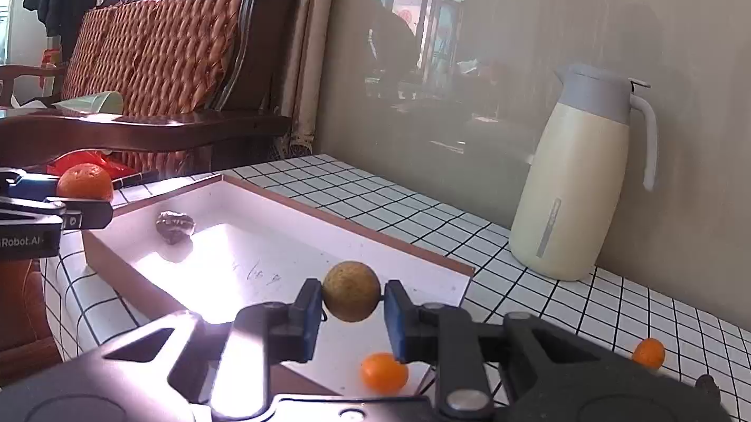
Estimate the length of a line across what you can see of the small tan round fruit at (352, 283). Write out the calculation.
Physical size ≈ 2.2 cm
Edges: (352, 260), (352, 322)
Size in pixels = 322 - 260 = 62 px
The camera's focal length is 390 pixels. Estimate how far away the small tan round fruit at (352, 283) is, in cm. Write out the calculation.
Depth = focal length × physical size / size in pixels = 390 × 2.2 / 62 = 13.8 cm
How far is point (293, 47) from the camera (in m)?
0.79
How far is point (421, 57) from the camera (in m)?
0.68
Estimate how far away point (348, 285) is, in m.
0.14
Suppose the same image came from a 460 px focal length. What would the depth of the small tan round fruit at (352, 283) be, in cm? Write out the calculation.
Depth = focal length × physical size / size in pixels = 460 × 2.2 / 62 = 16.3 cm
